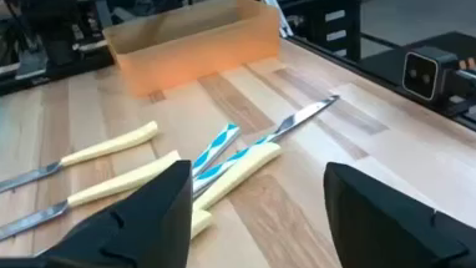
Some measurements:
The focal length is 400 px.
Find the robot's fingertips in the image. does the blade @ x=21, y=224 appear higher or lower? lower
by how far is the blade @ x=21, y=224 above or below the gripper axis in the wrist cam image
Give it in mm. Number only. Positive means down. 161
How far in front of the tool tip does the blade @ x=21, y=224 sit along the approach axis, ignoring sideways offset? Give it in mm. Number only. 199
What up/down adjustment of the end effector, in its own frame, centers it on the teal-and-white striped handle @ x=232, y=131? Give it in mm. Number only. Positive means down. 110
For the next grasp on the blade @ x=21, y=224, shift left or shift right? left
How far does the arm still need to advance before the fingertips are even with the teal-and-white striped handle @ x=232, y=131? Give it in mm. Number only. 290
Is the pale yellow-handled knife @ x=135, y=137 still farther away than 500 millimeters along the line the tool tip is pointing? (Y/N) N
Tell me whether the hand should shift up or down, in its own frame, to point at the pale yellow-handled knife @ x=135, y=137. down
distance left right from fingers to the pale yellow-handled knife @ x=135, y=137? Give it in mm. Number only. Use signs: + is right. -105
